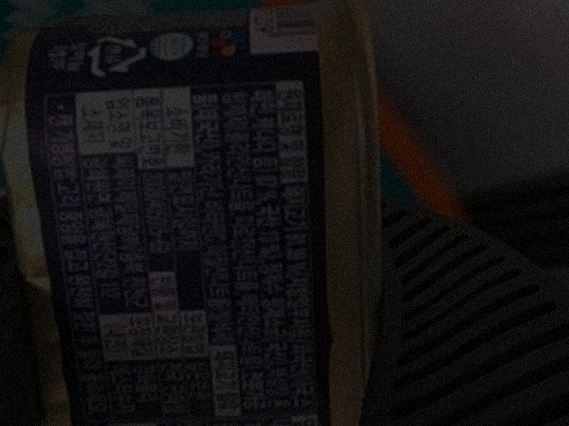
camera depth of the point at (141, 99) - 104mm
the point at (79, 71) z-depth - 104mm
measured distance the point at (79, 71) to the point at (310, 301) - 44mm
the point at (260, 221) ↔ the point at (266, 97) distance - 17mm
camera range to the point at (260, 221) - 108mm
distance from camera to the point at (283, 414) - 117mm
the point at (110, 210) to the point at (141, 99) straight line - 16mm
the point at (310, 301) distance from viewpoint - 111mm
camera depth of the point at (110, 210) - 107mm
